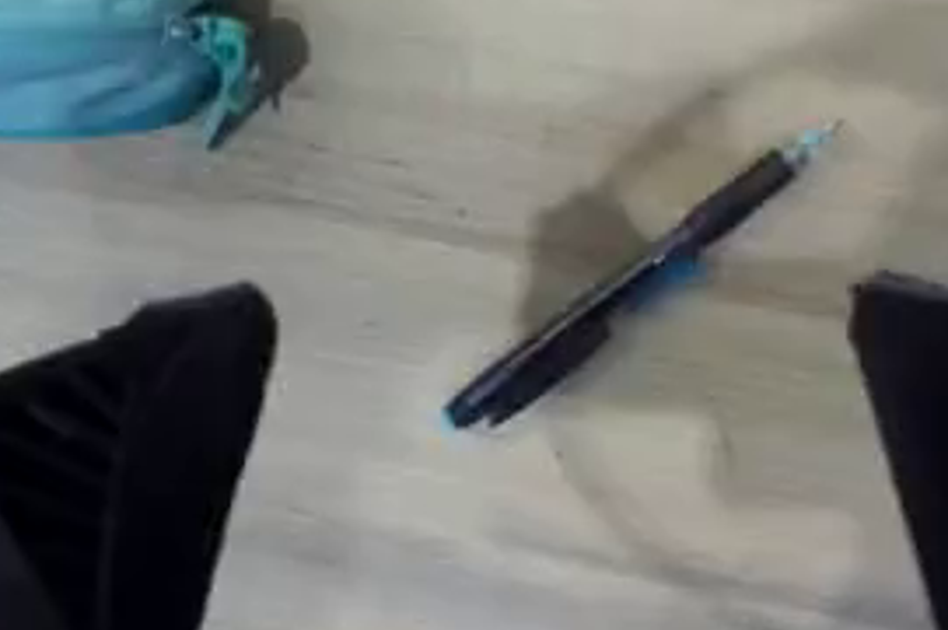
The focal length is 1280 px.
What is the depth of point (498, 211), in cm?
39.1
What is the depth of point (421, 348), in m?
0.398
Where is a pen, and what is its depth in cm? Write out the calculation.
Location: (557, 348)
Edges: (457, 425), (830, 137)
Size in the image = √((830 − 457)² + (425 − 137)²) = 471 px
True size ≈ 14.1 cm
Depth = focal length × true size ÷ size in the image = 1280 × 14.1 ÷ 471 = 38.3 cm
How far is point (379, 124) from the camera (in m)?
0.395
